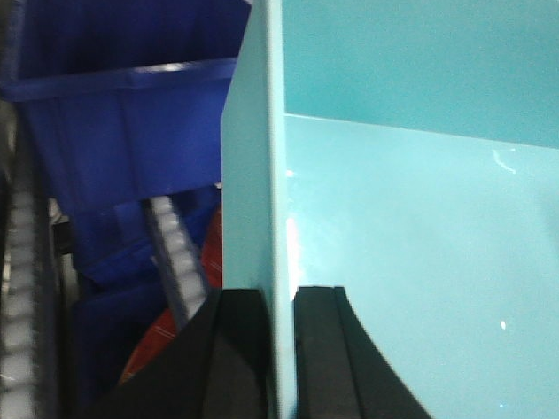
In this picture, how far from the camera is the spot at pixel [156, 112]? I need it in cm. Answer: 46.3
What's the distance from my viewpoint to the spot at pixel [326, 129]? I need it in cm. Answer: 24.6
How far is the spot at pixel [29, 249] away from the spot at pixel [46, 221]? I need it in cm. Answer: 6.0
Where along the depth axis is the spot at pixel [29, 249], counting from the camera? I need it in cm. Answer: 48.7
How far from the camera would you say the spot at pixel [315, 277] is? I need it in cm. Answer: 21.0
